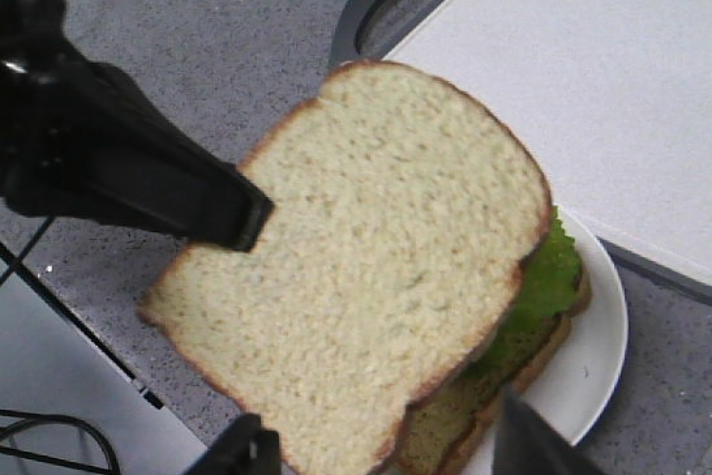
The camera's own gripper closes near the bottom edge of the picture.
The gripper, to aim squarely at the cutting board at (644, 91), must move in the image up.
The remaining forward travel before the fingers are even with the cutting board at (644, 91) is 303mm.
